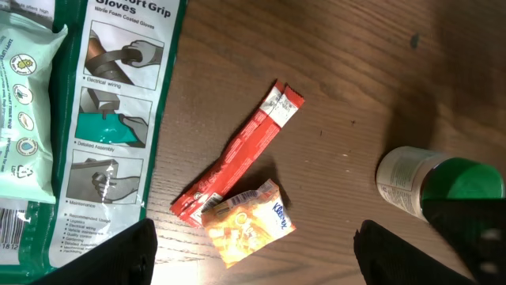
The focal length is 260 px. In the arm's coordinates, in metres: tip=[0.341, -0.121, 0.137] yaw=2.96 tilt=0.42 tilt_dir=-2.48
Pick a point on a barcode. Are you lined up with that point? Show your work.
Barcode: pixel (11, 222)
Going straight down, the gripper lands at: (208, 156)
Gap right in the picture ≈ -0.148 m
Gap up in the picture ≈ -0.040 m
Picture right, in the arm's axes = (cos(yaw), sin(yaw)) = (cos(2.96), sin(2.96)) = (-0.984, 0.181)
Picture up, in the arm's axes = (-sin(yaw), cos(yaw)) = (-0.181, -0.984)
Move = gap right * picture right + gap up * picture up = -0.148 * (-0.984, 0.181) + (-0.040) * (-0.181, -0.984) = (0.153, 0.013) m
Goal = tip + move = (0.341, -0.121) + (0.153, 0.013) = (0.494, -0.108) m
Length of the move = sqrt(0.153^2 + 0.013^2) = 0.154 m
Lined up (within 0.02 m)? 0.154 >= 0.02, so no
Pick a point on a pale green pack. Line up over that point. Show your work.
Pale green pack: pixel (30, 43)
Going straight down, the gripper lands at: (208, 156)
Gap right in the picture ≈ -0.111 m
Gap up in the picture ≈ 0.084 m
Picture right, in the arm's axes = (cos(yaw), sin(yaw)) = (cos(2.96), sin(2.96)) = (-0.984, 0.181)
Picture up, in the arm's axes = (-sin(yaw), cos(yaw)) = (-0.181, -0.984)
Move = gap right * picture right + gap up * picture up = -0.111 * (-0.984, 0.181) + 0.084 * (-0.181, -0.984) = (0.094, -0.103) m
Goal = tip + move = (0.341, -0.121) + (0.094, -0.103) = (0.435, -0.224) m
Length of the move = sqrt(0.094^2 + (-0.103)^2) = 0.139 m
Lined up to begin with (within 0.02 m)? 0.139 >= 0.02, so no
